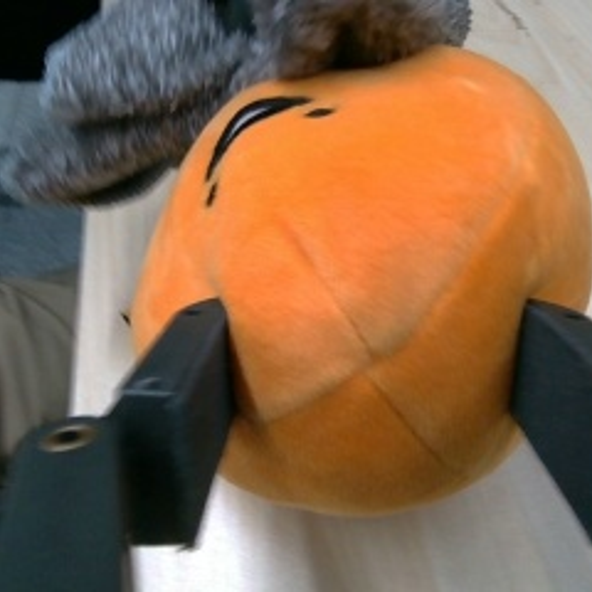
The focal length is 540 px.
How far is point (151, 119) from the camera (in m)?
0.153
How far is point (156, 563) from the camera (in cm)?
15.5
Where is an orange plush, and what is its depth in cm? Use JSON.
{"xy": [378, 213], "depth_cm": 8.7}
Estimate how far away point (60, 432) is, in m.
0.065
